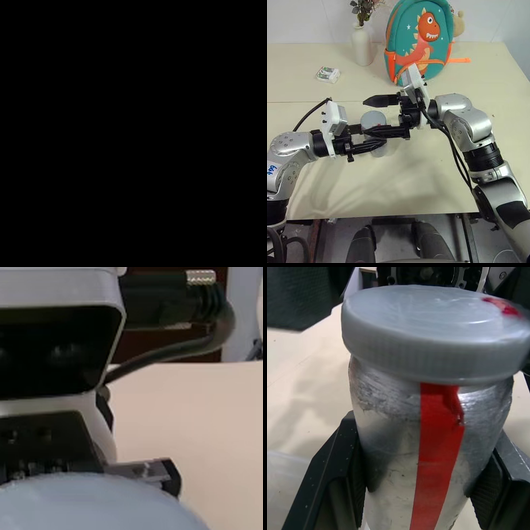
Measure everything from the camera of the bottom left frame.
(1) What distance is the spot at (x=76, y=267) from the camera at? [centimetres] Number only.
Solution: 11.6
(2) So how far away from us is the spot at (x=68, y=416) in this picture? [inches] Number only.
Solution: 5.9
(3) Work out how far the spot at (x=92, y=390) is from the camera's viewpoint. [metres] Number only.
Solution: 0.149
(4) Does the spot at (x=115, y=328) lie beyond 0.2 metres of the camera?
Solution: no
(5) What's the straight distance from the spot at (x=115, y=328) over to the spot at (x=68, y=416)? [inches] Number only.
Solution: 1.4
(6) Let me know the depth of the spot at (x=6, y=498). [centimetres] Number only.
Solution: 8.6
